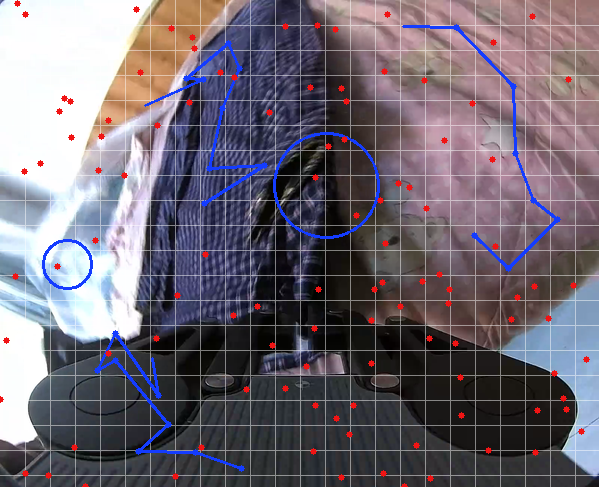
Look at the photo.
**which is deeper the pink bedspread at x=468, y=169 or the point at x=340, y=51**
the point at x=340, y=51

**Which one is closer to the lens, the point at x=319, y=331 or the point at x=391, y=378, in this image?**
the point at x=391, y=378

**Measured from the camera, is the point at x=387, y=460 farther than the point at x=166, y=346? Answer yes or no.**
no

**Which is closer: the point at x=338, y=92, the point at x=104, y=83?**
the point at x=338, y=92

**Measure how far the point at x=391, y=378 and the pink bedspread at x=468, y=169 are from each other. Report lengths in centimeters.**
15.2 cm

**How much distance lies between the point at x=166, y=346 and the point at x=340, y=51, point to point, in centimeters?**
30.6 cm

